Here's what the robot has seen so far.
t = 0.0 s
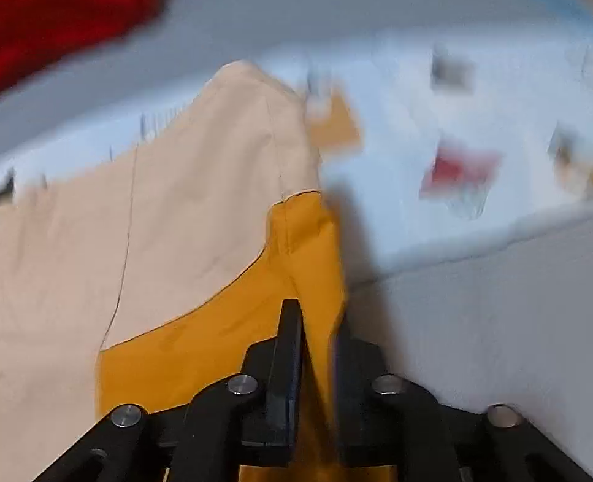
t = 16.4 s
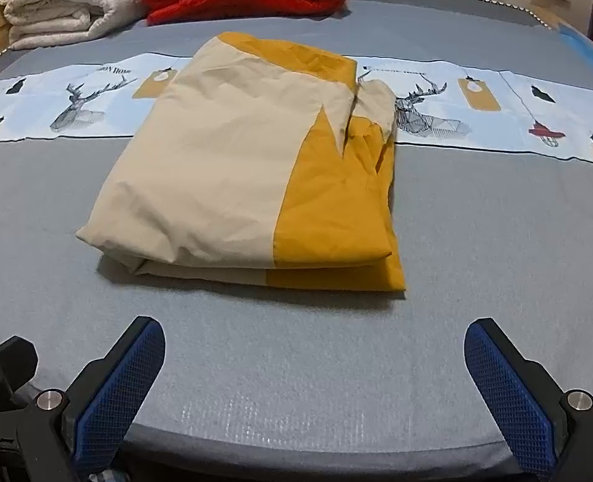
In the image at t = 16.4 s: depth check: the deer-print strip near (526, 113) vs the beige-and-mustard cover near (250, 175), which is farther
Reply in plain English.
The deer-print strip is further.
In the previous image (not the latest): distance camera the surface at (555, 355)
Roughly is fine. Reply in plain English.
Close to 198 millimetres.
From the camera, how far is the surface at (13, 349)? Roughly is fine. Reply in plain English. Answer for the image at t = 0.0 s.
The depth is 262 millimetres.
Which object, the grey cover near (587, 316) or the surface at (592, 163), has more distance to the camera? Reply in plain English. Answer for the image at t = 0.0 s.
It would be the surface at (592, 163).
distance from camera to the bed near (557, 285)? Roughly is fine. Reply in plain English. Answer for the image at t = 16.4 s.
339 millimetres, roughly.
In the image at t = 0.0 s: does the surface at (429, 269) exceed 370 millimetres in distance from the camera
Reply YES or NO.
NO
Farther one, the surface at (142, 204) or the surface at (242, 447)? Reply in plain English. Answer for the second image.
The surface at (142, 204) is deeper.
